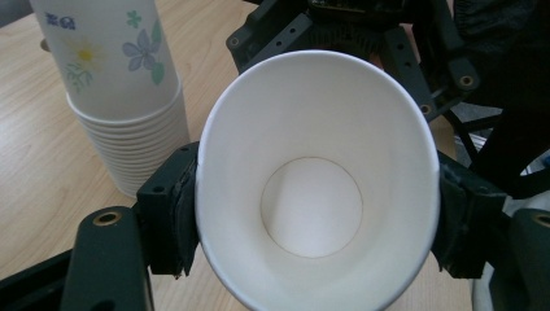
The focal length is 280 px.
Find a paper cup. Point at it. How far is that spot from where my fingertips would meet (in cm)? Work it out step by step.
Where the fingertips would meet: pixel (299, 160), depth ~ 11.2 cm
Paper cup: pixel (318, 180), depth ~ 13.5 cm
Forward = object depth - fingertip depth = 13.5 - 11.2 = 2.3 cm
Right of the fingertips ~ 1.1 cm
Down from the fingertips ~ 1.0 cm
Distance = sqrt(forward**2 + right**2 + down**2) = sqrt(2.3**2 + 1.1**2 + 1.0**2) = 2.7 cm
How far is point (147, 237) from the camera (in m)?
0.071
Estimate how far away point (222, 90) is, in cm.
34.7
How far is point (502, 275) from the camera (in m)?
0.064
